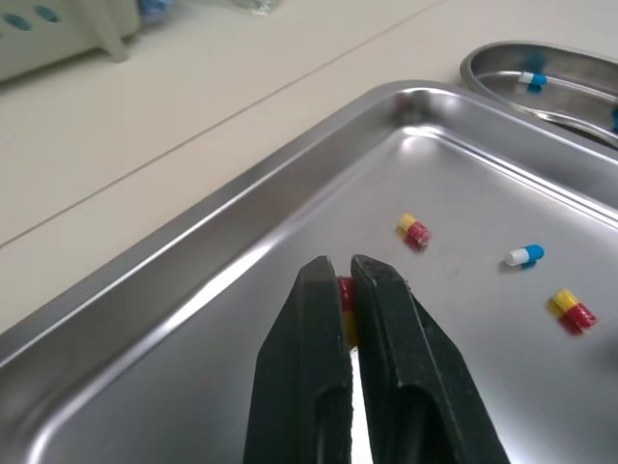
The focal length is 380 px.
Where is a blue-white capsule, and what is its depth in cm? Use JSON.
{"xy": [524, 255], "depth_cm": 17.6}
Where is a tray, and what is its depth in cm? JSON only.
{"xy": [129, 369], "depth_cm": 13.9}
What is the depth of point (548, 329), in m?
0.159
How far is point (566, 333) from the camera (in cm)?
15.8
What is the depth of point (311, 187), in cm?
19.7
